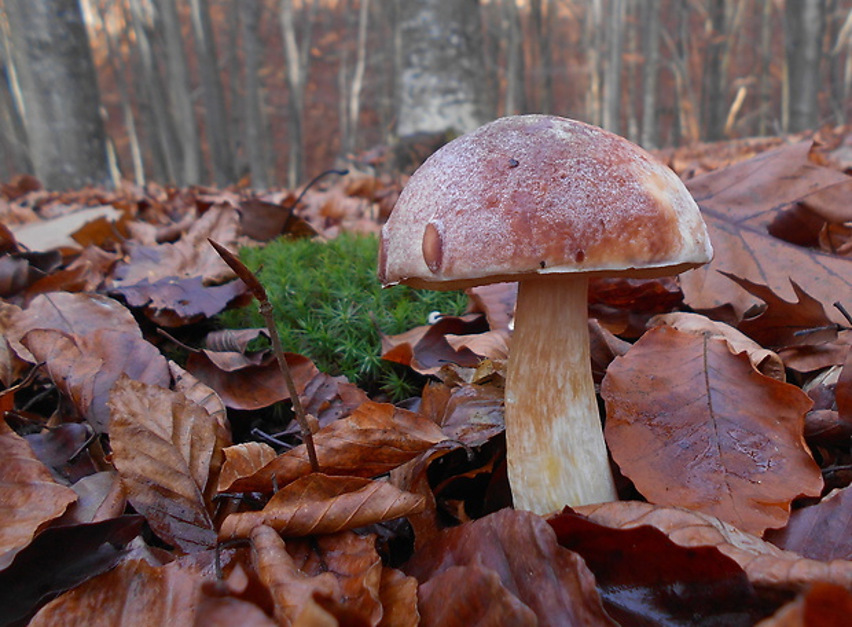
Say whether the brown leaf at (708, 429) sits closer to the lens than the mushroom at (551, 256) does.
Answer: no
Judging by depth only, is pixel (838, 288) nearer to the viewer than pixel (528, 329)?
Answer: no
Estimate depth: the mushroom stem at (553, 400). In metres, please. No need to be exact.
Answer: 0.23
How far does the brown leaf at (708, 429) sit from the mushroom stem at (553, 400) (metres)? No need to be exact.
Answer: 0.05
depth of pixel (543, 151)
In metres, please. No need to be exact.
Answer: 0.21
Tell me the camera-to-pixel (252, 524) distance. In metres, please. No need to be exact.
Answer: 0.21
